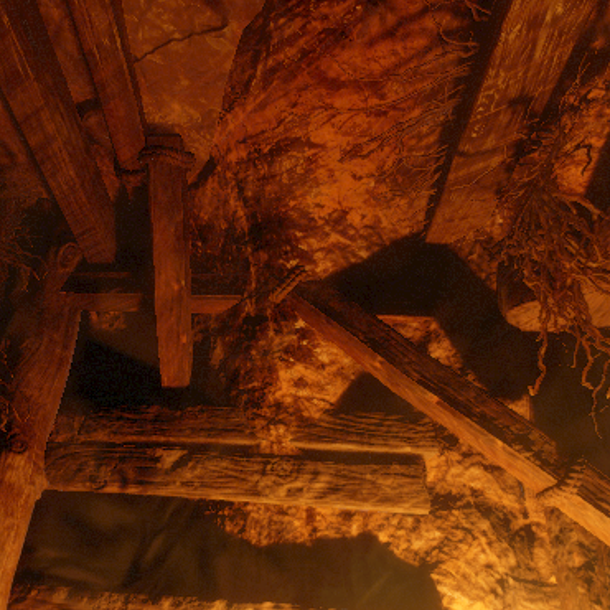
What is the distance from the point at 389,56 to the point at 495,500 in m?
2.02

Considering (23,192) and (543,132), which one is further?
(23,192)

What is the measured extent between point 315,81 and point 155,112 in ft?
2.50

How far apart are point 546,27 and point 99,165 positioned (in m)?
2.04

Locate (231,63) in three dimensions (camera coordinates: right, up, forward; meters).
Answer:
(-0.33, 1.00, 2.36)

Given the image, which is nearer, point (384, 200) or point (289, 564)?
point (289, 564)

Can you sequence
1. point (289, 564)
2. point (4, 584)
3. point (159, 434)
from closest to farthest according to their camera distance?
point (4, 584) < point (289, 564) < point (159, 434)

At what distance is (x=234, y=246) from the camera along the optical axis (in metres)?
2.89

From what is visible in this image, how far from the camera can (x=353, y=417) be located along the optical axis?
2.79 metres

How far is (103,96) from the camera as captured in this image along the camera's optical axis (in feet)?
7.69

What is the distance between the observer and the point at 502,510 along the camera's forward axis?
100 inches

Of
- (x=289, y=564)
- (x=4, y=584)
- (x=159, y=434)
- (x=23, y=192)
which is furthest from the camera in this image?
(x=23, y=192)

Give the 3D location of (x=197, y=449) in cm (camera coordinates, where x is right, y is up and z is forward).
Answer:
(-62, -82, 284)

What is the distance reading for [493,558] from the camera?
96.9 inches

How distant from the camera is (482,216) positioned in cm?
283

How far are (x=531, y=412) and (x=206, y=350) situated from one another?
1729 millimetres

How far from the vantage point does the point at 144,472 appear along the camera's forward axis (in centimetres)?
255

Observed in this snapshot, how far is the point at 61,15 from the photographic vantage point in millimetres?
2220

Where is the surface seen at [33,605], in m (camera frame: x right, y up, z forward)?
(-1.26, -1.40, 2.15)

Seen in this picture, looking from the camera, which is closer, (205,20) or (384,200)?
(205,20)

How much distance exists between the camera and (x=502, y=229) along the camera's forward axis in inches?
111

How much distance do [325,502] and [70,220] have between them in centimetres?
196

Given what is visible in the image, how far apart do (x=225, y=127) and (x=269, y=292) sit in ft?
2.68
